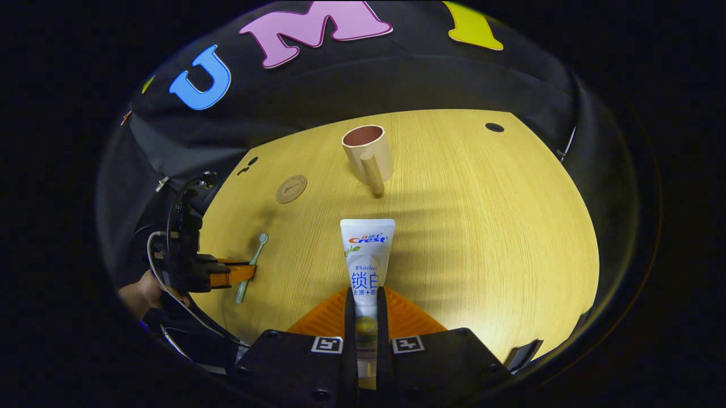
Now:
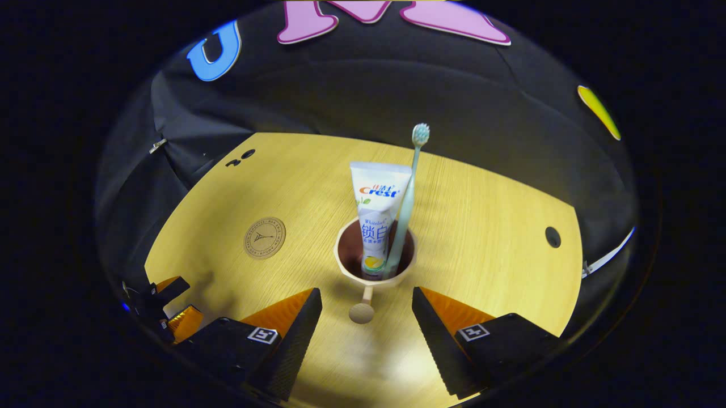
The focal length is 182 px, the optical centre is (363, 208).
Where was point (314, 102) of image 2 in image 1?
[295, 105]
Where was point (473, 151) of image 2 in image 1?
[408, 101]
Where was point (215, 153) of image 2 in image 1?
[219, 177]
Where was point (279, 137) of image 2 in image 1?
[273, 143]
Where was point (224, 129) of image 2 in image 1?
[221, 153]
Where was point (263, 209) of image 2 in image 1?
[285, 177]
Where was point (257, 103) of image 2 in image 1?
[250, 120]
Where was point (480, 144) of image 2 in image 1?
[410, 95]
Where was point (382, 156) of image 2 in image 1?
[353, 125]
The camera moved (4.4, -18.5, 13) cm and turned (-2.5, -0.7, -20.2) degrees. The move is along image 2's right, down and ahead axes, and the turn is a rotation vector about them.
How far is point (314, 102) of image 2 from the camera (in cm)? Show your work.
Match in image 1: (295, 105)
Lens distortion: too large to triangulate
Depth by eye ≈ 33.4 cm
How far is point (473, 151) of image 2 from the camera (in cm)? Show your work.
Match in image 1: (408, 101)
Lens distortion: too large to triangulate
Depth by eye ≈ 30.6 cm
